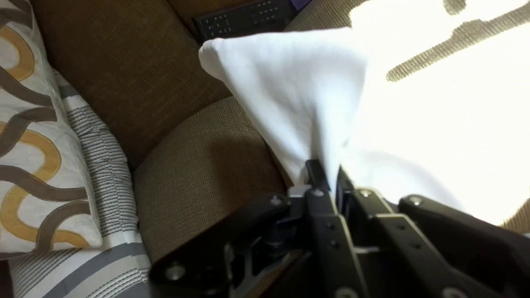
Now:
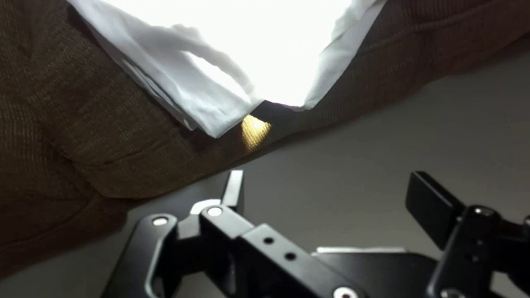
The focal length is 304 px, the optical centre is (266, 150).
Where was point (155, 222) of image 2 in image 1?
on the gripper
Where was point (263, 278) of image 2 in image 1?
on the gripper
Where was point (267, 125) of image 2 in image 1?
hidden
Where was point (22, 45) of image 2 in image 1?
[279, 192]
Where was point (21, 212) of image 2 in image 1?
out of view
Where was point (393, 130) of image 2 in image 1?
out of view
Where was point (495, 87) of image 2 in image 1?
out of view
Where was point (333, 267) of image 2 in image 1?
on the gripper
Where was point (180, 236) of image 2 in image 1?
on the gripper
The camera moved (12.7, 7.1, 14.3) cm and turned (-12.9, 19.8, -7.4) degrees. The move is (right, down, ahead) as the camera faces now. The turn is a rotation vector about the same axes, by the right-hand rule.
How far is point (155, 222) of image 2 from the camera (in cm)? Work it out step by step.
Same point in image 1: it moves with the camera, so can't triangulate
Depth by eye ≈ 10.5 cm
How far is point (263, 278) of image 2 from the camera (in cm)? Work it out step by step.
Same point in image 1: it moves with the camera, so can't triangulate
Depth by eye ≈ 9.2 cm
